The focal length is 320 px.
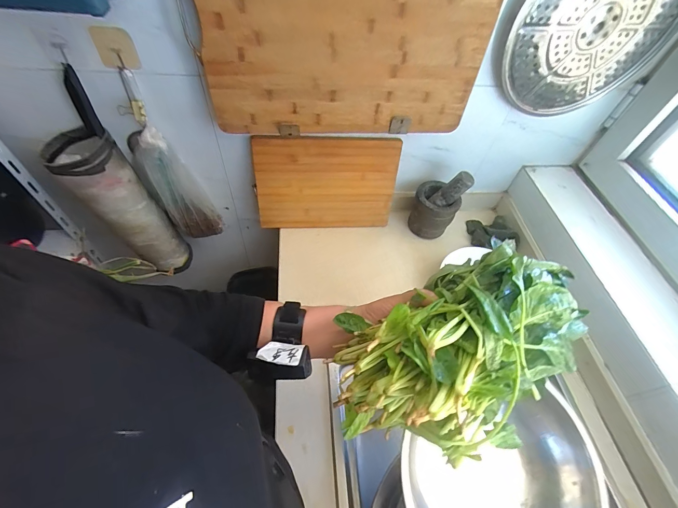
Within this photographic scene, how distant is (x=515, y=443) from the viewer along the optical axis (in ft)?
1.11

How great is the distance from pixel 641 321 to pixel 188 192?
895 millimetres

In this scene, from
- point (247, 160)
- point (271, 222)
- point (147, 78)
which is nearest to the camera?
point (147, 78)

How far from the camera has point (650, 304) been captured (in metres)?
0.58

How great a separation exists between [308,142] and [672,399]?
738mm

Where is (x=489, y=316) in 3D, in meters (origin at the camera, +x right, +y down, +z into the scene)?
(0.134, 0.056, 0.284)

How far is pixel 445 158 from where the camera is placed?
2.438 feet

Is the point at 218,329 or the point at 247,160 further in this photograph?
the point at 247,160

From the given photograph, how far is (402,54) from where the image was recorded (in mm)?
520

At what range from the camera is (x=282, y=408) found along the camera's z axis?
52.2cm

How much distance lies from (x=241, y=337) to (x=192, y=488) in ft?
0.56

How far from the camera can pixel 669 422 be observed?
0.49m

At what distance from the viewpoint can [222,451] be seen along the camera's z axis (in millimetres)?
224

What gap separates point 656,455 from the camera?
1.646 ft

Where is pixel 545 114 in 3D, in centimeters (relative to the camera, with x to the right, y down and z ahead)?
(43.5, -29.5, 67.0)

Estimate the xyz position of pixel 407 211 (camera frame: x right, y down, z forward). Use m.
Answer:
(0.181, -0.111, 0.836)

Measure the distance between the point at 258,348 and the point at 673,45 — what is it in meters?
0.89

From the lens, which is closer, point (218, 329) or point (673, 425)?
point (218, 329)

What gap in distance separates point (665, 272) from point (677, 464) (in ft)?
1.13

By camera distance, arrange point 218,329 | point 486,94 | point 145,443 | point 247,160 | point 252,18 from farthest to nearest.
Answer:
point 247,160
point 486,94
point 252,18
point 218,329
point 145,443

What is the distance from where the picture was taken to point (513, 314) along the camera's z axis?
305 millimetres

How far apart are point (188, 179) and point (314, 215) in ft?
0.92

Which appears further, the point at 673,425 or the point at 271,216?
the point at 271,216
